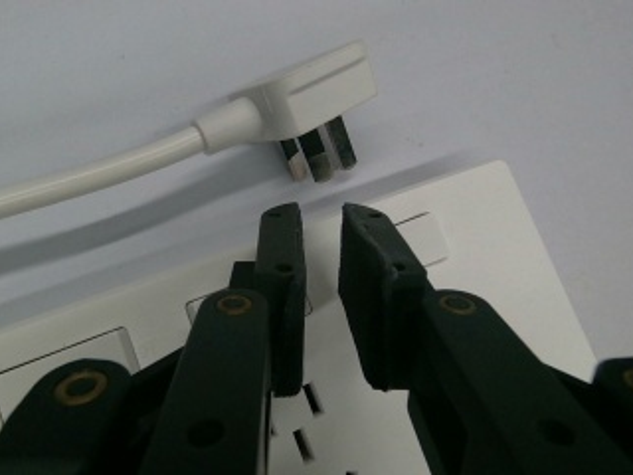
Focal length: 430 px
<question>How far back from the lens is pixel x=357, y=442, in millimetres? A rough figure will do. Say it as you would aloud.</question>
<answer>one hundred nine millimetres</answer>
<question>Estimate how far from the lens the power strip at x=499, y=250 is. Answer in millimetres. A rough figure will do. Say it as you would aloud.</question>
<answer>one hundred thirty-two millimetres</answer>
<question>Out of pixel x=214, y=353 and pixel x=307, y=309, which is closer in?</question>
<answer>pixel x=214, y=353</answer>
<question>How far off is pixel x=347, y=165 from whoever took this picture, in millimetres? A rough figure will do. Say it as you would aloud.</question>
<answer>one hundred forty-one millimetres</answer>
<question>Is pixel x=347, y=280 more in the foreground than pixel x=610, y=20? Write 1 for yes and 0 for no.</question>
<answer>1</answer>
